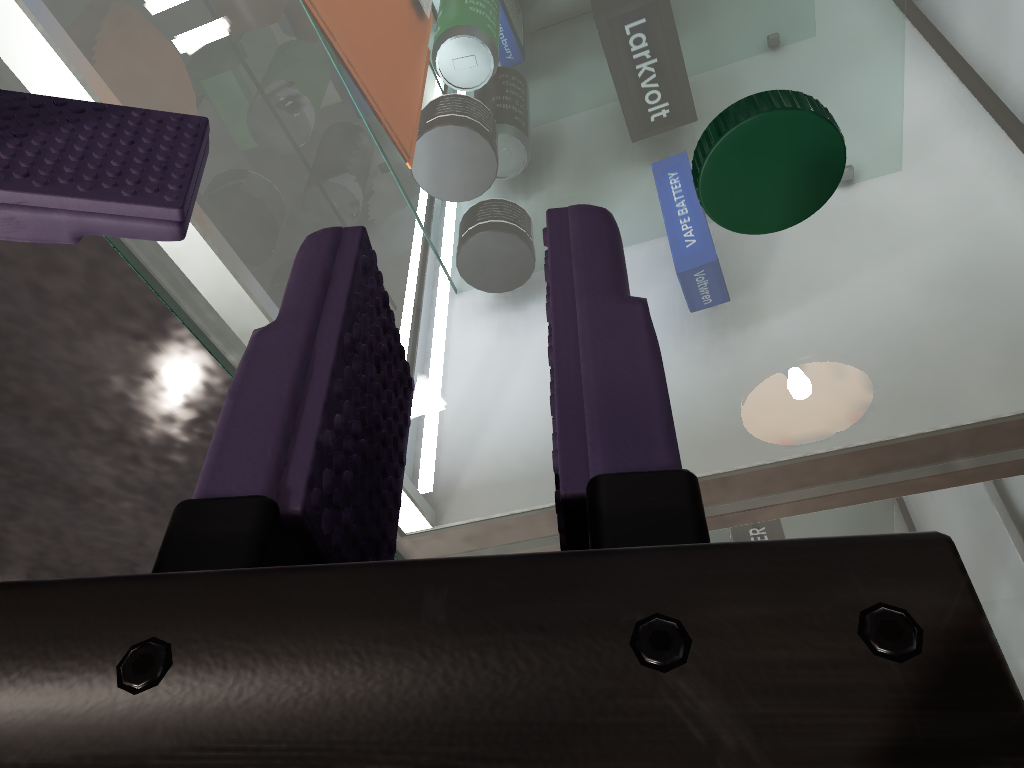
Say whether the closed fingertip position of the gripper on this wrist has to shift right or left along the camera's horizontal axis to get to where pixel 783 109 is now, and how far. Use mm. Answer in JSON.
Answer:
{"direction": "right", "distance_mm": 106}

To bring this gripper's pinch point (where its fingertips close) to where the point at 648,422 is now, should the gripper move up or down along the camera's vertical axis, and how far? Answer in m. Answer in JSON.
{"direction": "down", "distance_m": 0.017}

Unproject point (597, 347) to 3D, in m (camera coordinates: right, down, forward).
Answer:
(0.010, -0.004, 0.093)

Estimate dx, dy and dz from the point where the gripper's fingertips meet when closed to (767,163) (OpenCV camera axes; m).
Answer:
(0.106, -0.072, 0.167)

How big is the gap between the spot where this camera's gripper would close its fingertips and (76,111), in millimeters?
116

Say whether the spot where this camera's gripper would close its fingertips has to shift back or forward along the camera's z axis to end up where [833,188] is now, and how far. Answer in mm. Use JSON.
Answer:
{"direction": "forward", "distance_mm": 175}

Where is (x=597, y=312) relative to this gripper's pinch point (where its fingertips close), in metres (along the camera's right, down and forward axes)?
(0.018, 0.004, -0.033)

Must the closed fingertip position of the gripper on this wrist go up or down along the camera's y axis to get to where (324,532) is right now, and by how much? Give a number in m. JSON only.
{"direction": "down", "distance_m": 0.030}

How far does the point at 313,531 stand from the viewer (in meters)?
0.09

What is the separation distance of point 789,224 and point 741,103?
5.6 cm

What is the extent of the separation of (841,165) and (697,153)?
5.5 centimetres

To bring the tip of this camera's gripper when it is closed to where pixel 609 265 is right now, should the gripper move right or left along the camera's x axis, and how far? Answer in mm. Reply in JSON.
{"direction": "right", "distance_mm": 20}

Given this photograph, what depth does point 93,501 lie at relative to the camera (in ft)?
7.39

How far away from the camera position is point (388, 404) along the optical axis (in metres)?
0.12

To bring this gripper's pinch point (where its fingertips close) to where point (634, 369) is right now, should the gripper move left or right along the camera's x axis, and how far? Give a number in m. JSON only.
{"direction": "right", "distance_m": 0.021}

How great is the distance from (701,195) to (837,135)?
5.3 cm

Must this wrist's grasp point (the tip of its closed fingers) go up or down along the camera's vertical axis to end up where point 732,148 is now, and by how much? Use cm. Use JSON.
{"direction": "up", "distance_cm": 7.7}

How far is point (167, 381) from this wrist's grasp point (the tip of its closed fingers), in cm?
193.4

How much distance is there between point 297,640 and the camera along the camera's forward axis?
0.213 ft

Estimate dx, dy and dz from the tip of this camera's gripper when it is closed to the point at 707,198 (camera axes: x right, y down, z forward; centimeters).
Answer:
(8.5, -6.2, 17.8)
